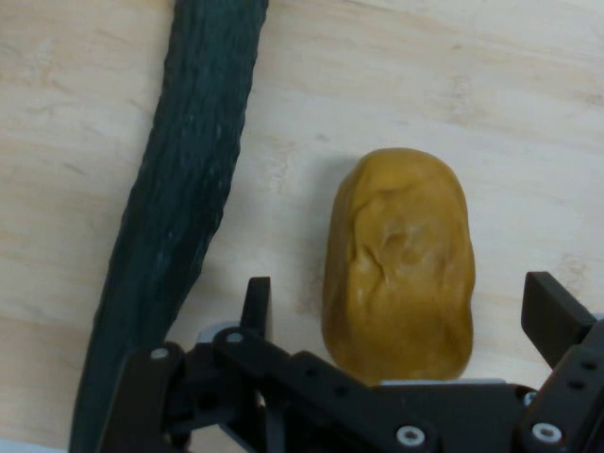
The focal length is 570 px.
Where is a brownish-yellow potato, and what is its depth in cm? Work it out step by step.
Position in the image: (399, 262)
Edge pixels: (325, 266), (475, 266)
Size in pixels = 475 - 325 = 150 px
Actual size ≈ 5.3 cm
Depth = focal length · actual size / size in pixels = 570 · 5.3 / 150 = 20.1 cm
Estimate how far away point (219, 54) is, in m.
0.214
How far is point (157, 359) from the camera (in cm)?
12.7
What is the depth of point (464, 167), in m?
0.247
